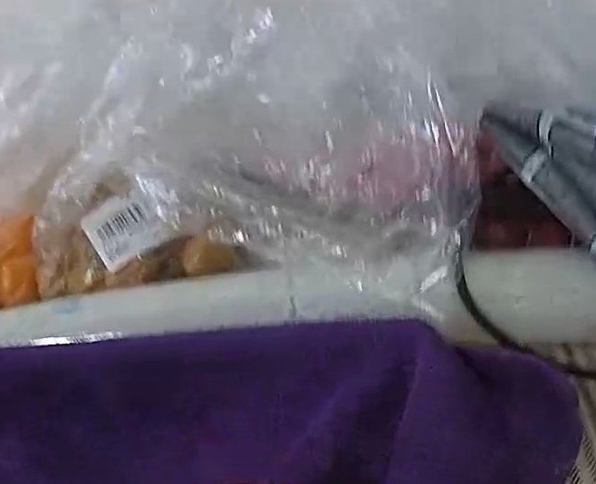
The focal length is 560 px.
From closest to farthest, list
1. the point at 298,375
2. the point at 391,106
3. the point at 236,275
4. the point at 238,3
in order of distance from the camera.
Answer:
the point at 298,375 < the point at 391,106 < the point at 236,275 < the point at 238,3

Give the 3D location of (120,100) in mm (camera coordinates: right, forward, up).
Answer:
(-89, 273, 77)

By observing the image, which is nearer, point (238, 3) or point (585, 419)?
point (585, 419)

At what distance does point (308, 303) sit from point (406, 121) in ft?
0.241

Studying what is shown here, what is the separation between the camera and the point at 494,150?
225mm

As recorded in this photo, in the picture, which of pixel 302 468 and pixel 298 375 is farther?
pixel 298 375

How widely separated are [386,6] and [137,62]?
0.146 m

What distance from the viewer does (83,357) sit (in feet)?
0.616

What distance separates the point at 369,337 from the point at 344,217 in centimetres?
5.6

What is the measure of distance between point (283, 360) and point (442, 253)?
0.208 feet

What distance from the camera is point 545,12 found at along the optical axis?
0.163 metres

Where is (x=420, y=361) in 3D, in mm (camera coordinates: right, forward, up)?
(36, 155, -33)

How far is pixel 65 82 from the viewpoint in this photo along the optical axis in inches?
11.43

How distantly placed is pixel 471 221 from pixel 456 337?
1.57 inches

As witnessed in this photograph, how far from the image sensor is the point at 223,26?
254 millimetres

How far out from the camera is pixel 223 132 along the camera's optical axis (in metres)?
0.244

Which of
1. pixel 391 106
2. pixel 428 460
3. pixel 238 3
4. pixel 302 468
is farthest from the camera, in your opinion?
pixel 238 3

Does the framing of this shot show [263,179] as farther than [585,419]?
Yes

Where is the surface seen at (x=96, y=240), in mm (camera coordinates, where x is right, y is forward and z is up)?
(-94, 251, 3)

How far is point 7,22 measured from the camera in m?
0.293

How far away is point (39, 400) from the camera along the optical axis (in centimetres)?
19.1

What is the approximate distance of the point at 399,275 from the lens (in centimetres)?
18.8

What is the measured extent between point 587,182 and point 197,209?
0.152 metres
